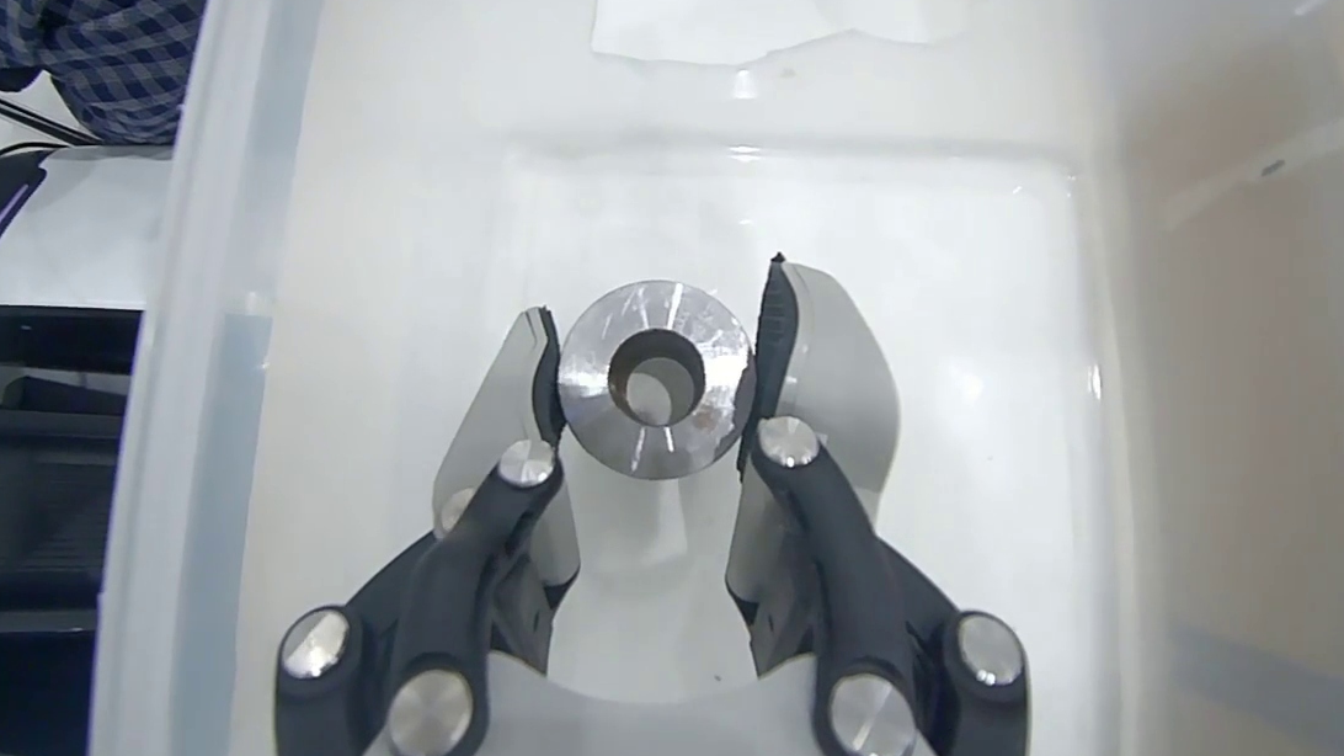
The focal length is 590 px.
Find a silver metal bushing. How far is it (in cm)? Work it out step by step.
Location: (656, 361)
Endpoints: (656, 281), (656, 479)
Span in pixels = 479 - 281 = 198 px
Real span ≈ 3.7 cm
Distance = focal length × real span / span in pixels = 590 × 3.7 / 198 = 11.0 cm
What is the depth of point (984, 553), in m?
0.152
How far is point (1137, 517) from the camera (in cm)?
14.9
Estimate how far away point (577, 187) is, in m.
0.173
